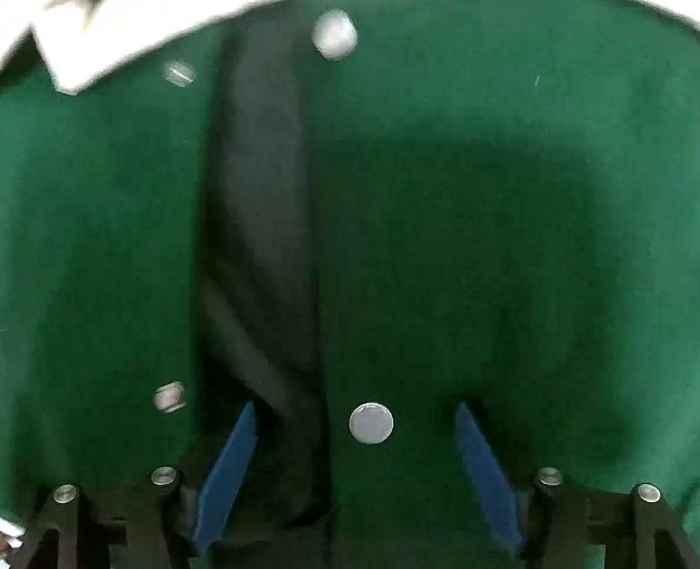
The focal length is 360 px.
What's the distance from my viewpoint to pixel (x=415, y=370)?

~100 mm

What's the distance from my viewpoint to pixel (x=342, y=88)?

~96 mm

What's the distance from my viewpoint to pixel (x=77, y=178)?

~106 mm

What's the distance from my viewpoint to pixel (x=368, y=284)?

~100 mm

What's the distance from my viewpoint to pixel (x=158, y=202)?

~104 mm

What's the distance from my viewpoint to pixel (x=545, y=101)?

~87 mm

